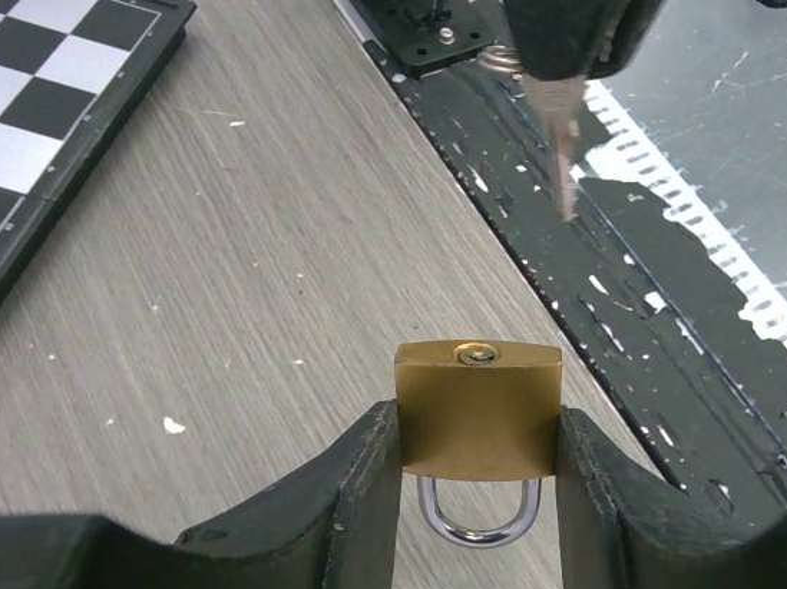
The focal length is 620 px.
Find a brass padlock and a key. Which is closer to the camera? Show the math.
Brass padlock: at (476, 387), depth ~ 13.2 cm
Key: at (556, 96), depth ~ 10.7 cm
Depths: 10.7 < 13.2
Answer: key
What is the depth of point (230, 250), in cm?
32.6
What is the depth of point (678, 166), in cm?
39.4
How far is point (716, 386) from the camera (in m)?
0.332
